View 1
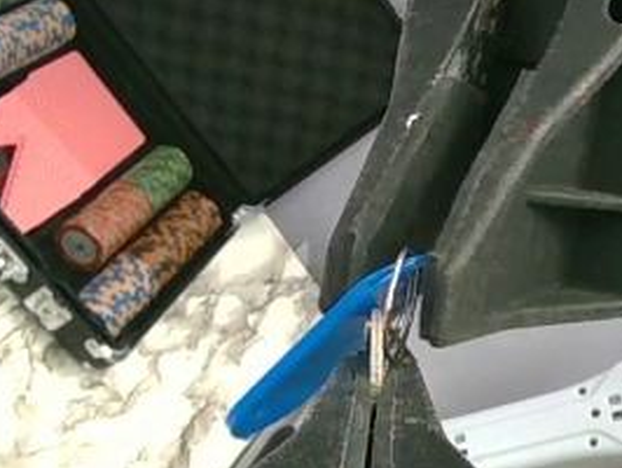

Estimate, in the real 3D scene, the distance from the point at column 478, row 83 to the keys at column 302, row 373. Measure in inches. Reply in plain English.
Straight-line distance, the point at column 478, row 83 to the keys at column 302, row 373: 2.8 inches.
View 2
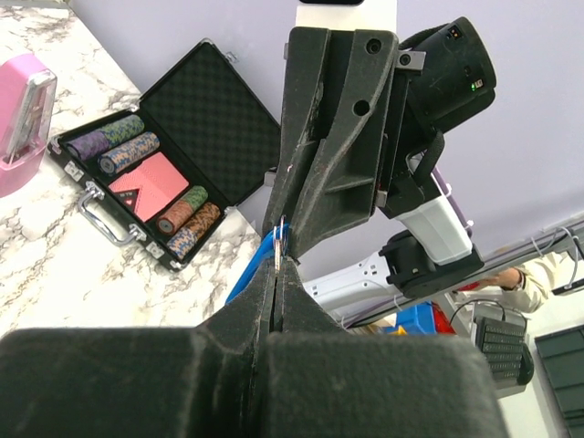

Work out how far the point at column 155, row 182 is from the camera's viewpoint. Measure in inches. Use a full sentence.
The point at column 155, row 182 sits 27.3 inches from the camera.
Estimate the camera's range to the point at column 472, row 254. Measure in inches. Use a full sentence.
The point at column 472, row 254 appears at a camera distance of 19.0 inches.
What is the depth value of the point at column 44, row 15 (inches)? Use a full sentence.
The camera sees the point at column 44, row 15 at a depth of 28.2 inches.
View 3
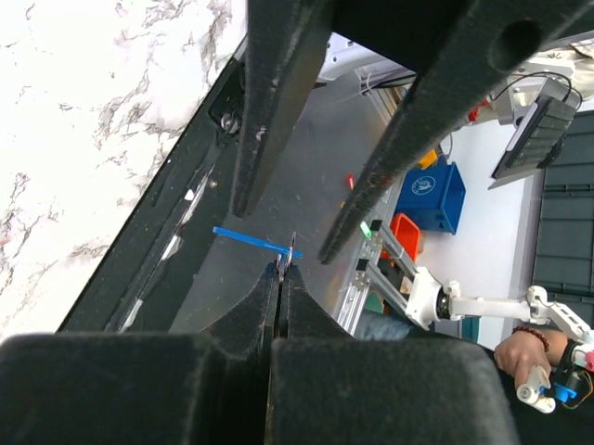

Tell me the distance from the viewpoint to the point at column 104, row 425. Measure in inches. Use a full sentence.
Measured from the camera, the point at column 104, row 425 is 1.1 inches away.
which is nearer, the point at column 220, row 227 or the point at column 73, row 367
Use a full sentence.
Measured from the camera, the closer of the point at column 220, row 227 and the point at column 73, row 367 is the point at column 73, row 367.
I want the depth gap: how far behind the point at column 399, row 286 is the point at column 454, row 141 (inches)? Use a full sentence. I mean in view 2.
The point at column 454, row 141 is farther from the camera than the point at column 399, row 286 by 7.2 inches.
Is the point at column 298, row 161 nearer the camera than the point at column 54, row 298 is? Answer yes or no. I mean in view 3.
no
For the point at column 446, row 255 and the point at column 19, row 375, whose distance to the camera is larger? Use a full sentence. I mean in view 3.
From the camera's viewpoint, the farther of the point at column 446, row 255 and the point at column 19, row 375 is the point at column 446, row 255.
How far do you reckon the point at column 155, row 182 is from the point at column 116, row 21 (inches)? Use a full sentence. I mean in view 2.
The estimated distance from the point at column 116, row 21 to the point at column 155, row 182 is 16.7 inches.
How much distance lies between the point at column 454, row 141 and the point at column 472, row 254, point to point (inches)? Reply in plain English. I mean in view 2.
Straight-line distance, the point at column 454, row 141 to the point at column 472, row 254: 12.9 inches.
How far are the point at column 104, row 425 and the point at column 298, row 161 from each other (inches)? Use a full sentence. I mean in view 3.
The distance from the point at column 104, row 425 to the point at column 298, row 161 is 26.6 inches.
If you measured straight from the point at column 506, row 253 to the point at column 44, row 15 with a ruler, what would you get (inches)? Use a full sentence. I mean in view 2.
In the real scene, the point at column 506, row 253 and the point at column 44, row 15 are separated by 42.5 inches, point to point.
